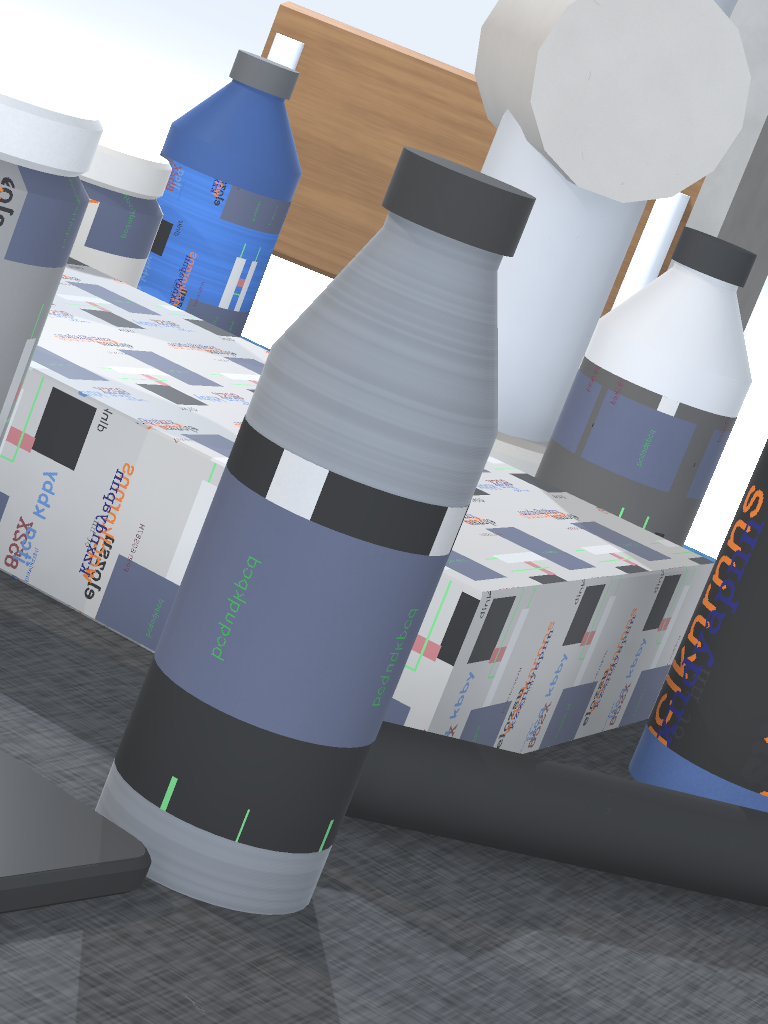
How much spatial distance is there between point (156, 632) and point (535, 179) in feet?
1.37

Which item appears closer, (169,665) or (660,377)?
(169,665)

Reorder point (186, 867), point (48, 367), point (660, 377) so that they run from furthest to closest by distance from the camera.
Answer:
point (660, 377) → point (48, 367) → point (186, 867)

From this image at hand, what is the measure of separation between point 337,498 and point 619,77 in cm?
54.7

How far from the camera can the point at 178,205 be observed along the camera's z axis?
3.775ft

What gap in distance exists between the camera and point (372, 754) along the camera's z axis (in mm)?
613

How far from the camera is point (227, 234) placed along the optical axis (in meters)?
1.15

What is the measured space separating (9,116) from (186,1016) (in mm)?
234

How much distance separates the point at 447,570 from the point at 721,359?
316mm

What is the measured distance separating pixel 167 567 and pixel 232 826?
0.17m

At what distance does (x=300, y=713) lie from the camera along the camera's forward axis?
53.0 centimetres

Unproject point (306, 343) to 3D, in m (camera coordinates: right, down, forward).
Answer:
(-0.016, -0.035, 0.526)

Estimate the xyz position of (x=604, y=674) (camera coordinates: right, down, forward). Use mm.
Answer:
(68, 50, 776)

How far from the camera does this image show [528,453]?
1.06m

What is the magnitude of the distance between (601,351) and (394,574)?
0.45 metres

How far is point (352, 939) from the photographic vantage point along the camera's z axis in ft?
1.80

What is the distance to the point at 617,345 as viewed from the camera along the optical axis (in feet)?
3.13

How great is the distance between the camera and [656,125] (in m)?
1.04

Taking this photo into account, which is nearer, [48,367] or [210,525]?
[210,525]

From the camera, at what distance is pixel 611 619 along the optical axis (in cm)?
75.9

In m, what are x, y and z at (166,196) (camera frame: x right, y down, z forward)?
(-0.099, -0.144, 1.155)

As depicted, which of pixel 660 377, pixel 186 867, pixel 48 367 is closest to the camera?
pixel 186 867
